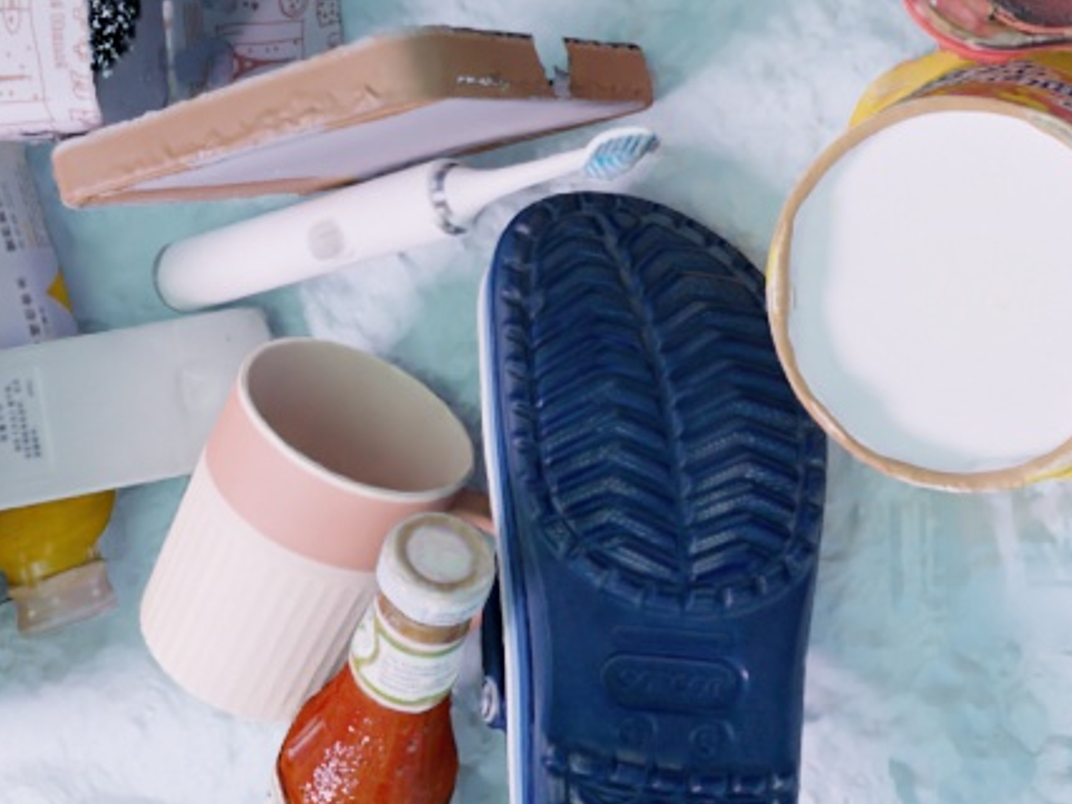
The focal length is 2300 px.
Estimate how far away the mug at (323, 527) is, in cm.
78.5
